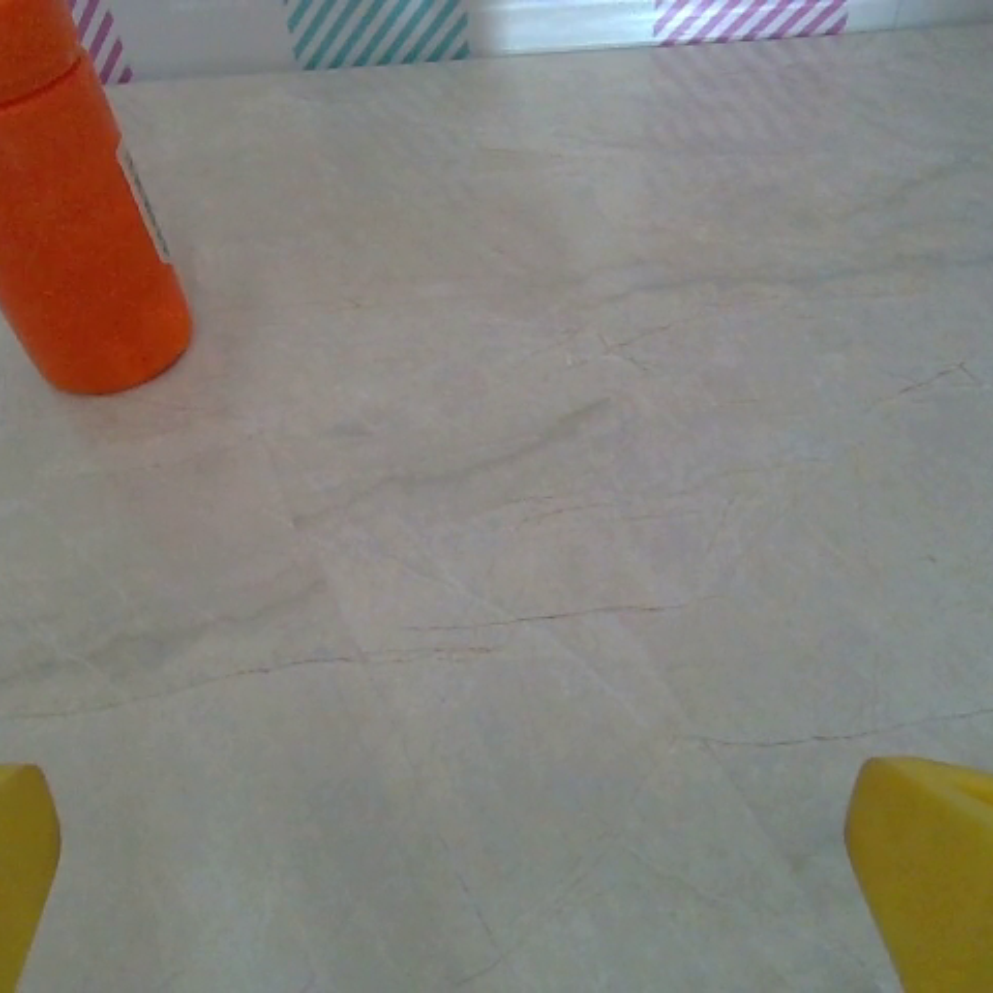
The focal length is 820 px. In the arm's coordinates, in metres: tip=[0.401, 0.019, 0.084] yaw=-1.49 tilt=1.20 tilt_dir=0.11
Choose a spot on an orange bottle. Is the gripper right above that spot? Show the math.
Orange bottle: at (25, 189)
Spot straight below the gripper: (485, 959)
Gap right in the image ≈ -0.108 m
Gap up in the image ≈ 0.159 m
Image right, in the arm's axes = (cos(yaw), sin(yaw)) = (cos(-1.49), sin(-1.49)) = (0.081, -0.997)
Image up, in the arm's axes = (-sin(yaw), cos(yaw)) = (0.997, 0.081)
Move = gap right · image right + gap up · image up = -0.108 · (0.081, -0.997) + 0.159 · (0.997, 0.081) = (0.150, 0.121) m
New position = tip + move = (0.401, 0.019) + (0.150, 0.121) = (0.551, 0.140) m
Length of the move = √(0.150² + 0.121²) = 0.193 m
Lined up (within 0.02 m)? 0.193 ≥ 0.02, so no
